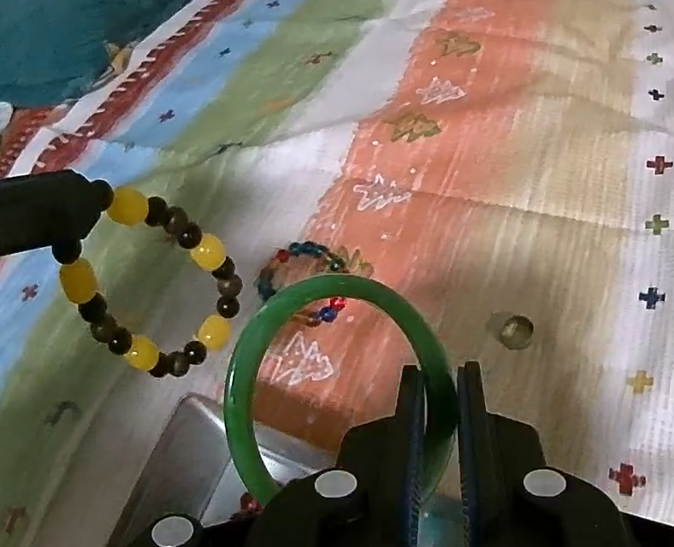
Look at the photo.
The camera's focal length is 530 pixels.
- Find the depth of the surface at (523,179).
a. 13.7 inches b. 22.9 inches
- a
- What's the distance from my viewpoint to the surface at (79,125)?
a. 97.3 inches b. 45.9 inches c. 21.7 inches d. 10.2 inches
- c
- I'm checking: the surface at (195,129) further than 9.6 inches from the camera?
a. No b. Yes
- b
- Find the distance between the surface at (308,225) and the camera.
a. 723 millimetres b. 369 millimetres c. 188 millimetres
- b
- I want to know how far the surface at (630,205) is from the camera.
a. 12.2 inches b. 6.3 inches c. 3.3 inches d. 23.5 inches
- a
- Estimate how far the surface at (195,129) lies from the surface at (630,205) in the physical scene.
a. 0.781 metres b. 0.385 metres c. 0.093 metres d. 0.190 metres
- b
